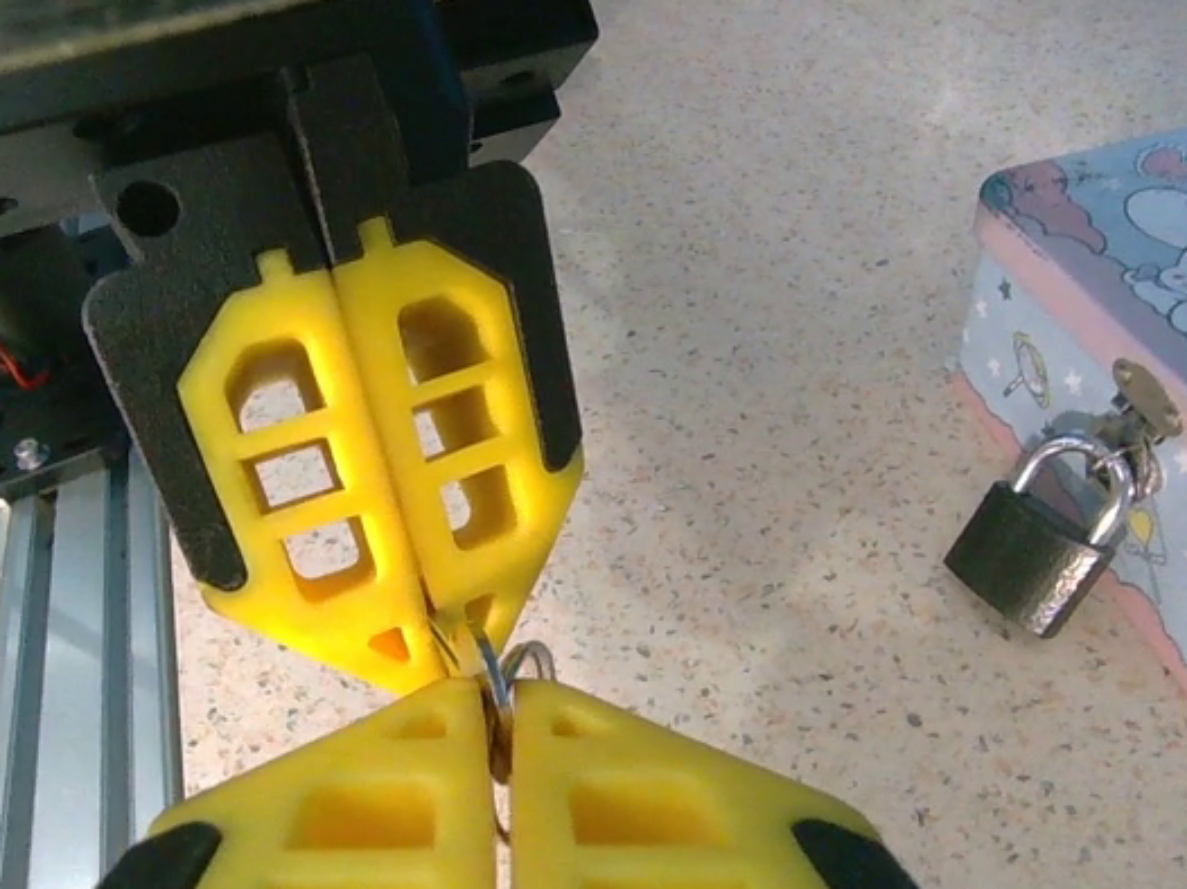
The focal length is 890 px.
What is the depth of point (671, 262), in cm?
38.4
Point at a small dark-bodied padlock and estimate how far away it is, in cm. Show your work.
Position in the image: (1023, 558)
Edges: (991, 603), (1108, 448)
Size in the image = sqrt((1108 - 991)**2 + (603 - 448)**2) = 194 px
True size ~ 4.8 cm
Depth = focal length * true size / size in the image = 890 * 4.8 / 194 = 22.0 cm
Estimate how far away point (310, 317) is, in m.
0.098
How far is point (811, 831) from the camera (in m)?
0.062
